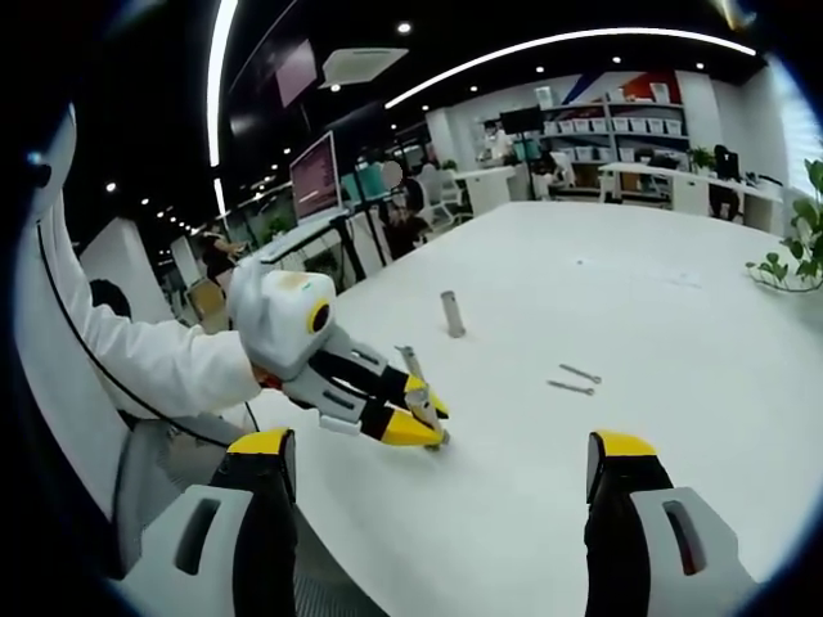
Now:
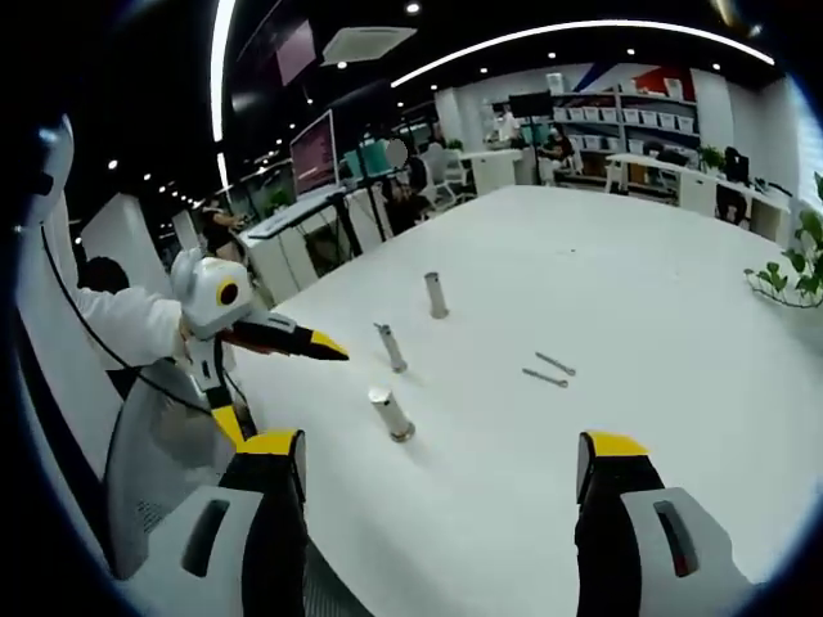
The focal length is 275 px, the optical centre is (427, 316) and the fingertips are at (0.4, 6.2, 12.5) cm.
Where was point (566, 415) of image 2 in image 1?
[594, 422]
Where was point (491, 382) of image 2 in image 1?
[518, 396]
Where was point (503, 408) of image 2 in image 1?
[533, 420]
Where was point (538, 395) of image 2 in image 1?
[564, 406]
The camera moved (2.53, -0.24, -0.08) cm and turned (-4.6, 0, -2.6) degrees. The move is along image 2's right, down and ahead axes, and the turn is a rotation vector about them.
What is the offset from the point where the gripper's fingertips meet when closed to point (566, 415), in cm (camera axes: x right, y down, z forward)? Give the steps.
Same point in image 1: (594, 422)
Lens distortion: too large to triangulate
Depth ≈ 22.0 cm
Right of the camera ≈ 12.9 cm
Down from the camera ≈ 9.3 cm
From the fingertips = (right, down, depth) − fingertips = (12.9, 9.3, 22.0) − (0.4, 6.2, 12.5) = (12.5, 3.1, 9.5) cm
If I closed now, would that point be between the fingertips? no
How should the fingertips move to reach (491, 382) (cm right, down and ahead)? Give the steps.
Same point in image 1: (518, 396)
Lens distortion: too large to triangulate
Depth ≈ 27.7 cm
Right of the camera ≈ 6.7 cm
Down from the camera ≈ 7.0 cm
From the fingertips = (right, down, depth) − fingertips = (6.7, 7.0, 27.7) − (0.4, 6.2, 12.5) = (6.3, 0.8, 15.2) cm
If I closed now, would that point be between the fingertips? no
